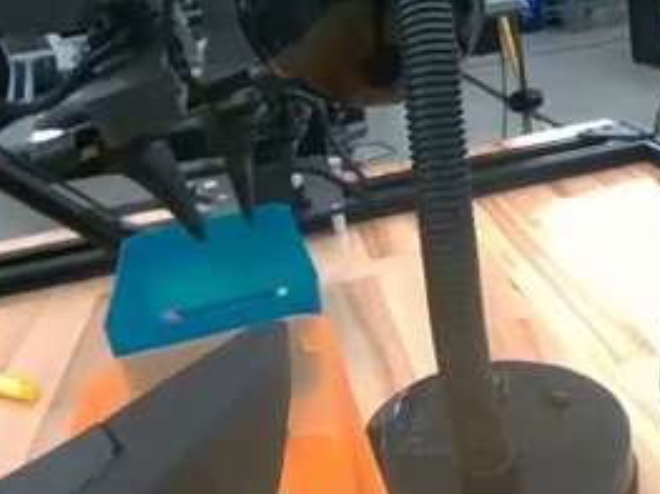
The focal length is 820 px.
Q1. Please report how much more distance separates the camera from the spot at pixel x=217, y=219 than from the spot at pixel x=628, y=394. Report lengths in millimeters.
A1. Just about 209 mm.

Q2. Give me the range from the camera to the spot at pixel x=372, y=262. Report lengths in millimeters.
A2. It's about 681 mm away.

Q3. Quick check: how far is the spot at pixel x=618, y=26 from the spot at pixel x=217, y=219 in millimeters?
A3. roughly 5165 mm

Q4. Is the spot at pixel x=596, y=179 or the spot at pixel x=618, y=26 the nearer one?
A4. Pretty sure it's the spot at pixel x=596, y=179.

Q5. is the spot at pixel x=638, y=46 closer than 8500 mm to the camera
A5. yes

Q6. Please tell me the depth of the spot at pixel x=631, y=277 as seen from the camera. Report lengths in millimeters.
A6. Its depth is about 560 mm.

Q7. What distance is there between the spot at pixel x=638, y=46 and the spot at pixel x=628, y=394 in millimeters?
A7. Estimated: 4693 mm.

